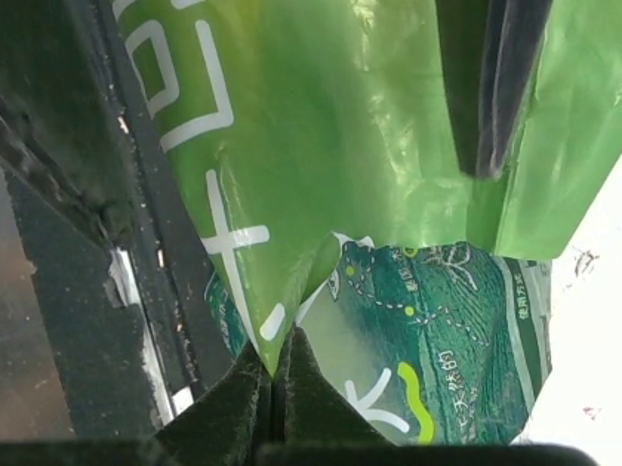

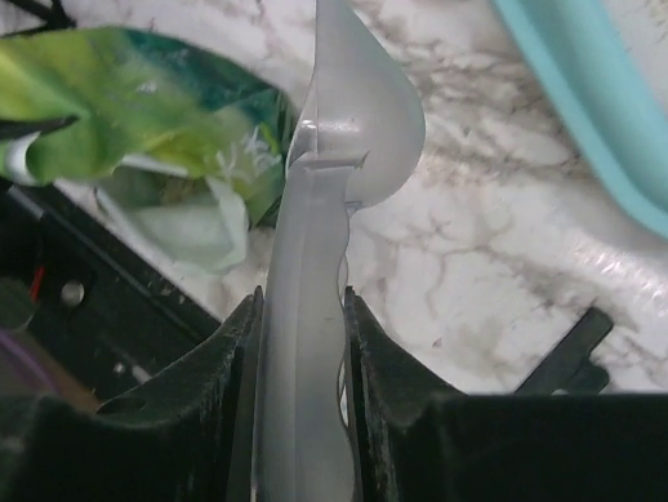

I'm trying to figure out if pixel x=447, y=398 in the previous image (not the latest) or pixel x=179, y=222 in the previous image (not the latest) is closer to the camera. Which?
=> pixel x=447, y=398 in the previous image (not the latest)
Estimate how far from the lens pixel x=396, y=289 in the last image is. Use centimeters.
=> 45
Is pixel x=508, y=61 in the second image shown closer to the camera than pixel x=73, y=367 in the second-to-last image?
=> No.
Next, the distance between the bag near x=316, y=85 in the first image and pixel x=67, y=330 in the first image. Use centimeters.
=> 25
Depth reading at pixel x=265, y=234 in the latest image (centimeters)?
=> 49
